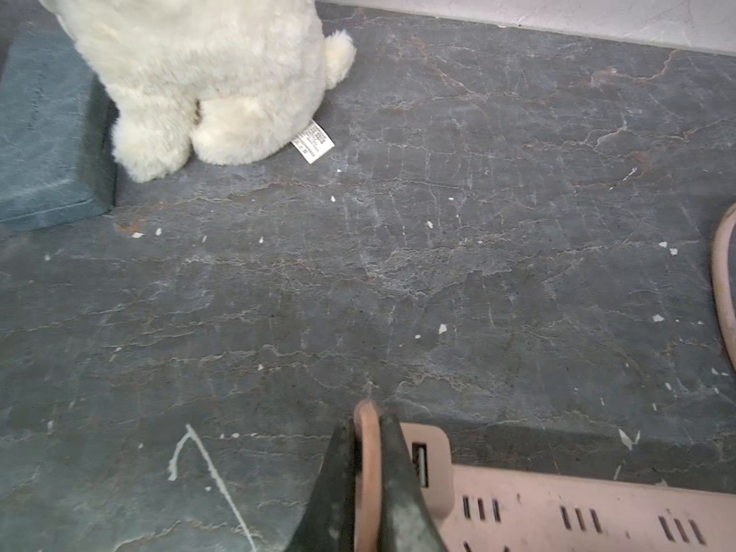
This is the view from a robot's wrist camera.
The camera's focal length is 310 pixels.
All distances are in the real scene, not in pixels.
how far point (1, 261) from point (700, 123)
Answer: They're about 50.0 centimetres apart.
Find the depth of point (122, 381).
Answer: Estimated at 17.3 centimetres.
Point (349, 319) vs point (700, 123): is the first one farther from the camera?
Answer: no
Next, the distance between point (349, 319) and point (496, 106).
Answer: About 19.2 centimetres.
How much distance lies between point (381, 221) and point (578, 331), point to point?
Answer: 13.2 centimetres
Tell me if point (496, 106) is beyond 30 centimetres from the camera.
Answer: no
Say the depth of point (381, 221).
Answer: Around 20.4 centimetres.
